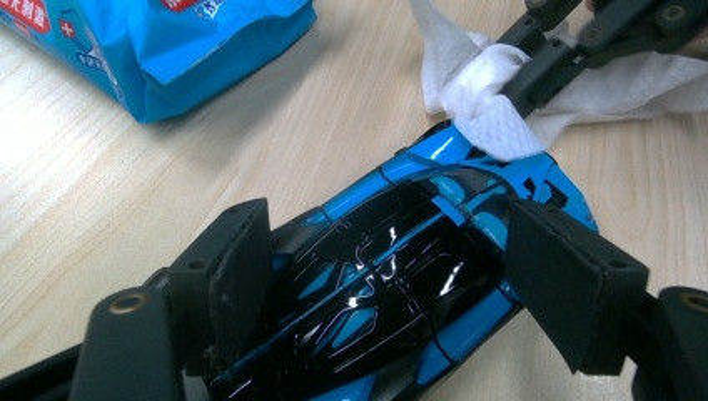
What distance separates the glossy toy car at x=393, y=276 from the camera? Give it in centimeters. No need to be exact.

Depth: 9 cm.

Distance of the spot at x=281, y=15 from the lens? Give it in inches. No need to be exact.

Depth: 6 in.

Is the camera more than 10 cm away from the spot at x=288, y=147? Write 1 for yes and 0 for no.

1

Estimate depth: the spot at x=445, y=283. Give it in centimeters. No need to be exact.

It's 9 cm away.

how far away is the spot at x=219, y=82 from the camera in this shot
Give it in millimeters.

About 168 mm.

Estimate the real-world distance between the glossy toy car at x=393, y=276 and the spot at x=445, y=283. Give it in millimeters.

13 mm

